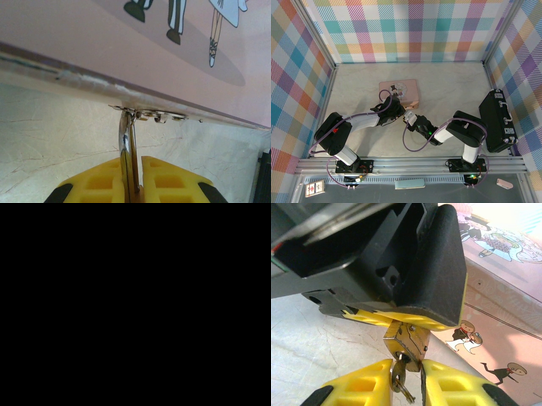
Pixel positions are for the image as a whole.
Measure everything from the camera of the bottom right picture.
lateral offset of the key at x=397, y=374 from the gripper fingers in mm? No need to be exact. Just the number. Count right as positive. -5
